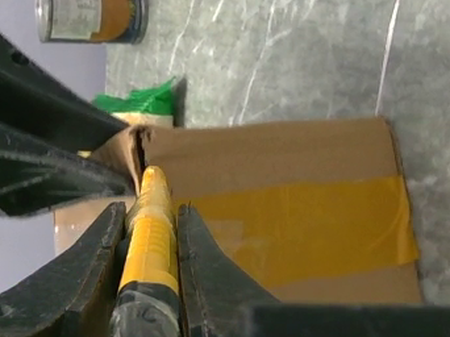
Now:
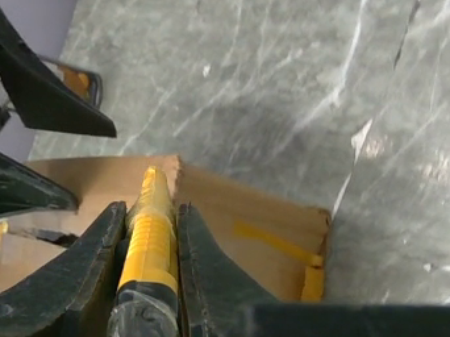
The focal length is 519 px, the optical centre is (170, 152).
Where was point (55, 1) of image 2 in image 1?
out of view
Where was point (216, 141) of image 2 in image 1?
[252, 11]
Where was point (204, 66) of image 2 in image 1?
out of view
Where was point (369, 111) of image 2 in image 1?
out of view
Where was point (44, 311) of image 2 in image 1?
on the gripper
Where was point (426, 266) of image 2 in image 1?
out of view
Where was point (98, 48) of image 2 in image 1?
out of view
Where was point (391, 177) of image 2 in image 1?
out of view
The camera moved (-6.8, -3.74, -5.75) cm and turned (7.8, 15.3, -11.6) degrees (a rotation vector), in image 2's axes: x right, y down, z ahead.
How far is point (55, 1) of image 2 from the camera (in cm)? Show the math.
Same point in image 1: out of view, so can't triangulate
Depth by eye ≈ 74.5 cm
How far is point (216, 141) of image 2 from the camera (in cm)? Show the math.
Same point in image 1: (252, 11)
Lens distortion: small
Without the rotation = (252, 11) rotated by (-7.8, -15.3, 11.6) degrees = (132, 90)
Disparity in x = 132 - 216 = -84 px
Pixels from centre = 132 - 170 = -38 px
Depth = (focal length · move right - pixels from centre · move ahead) / disparity = (519 · (-6.8) - (-38) · (-5.75)) / (-84) = (-3529.2 - 218.5) / (-84) = -3747.7 / (-84) = 44.6 cm
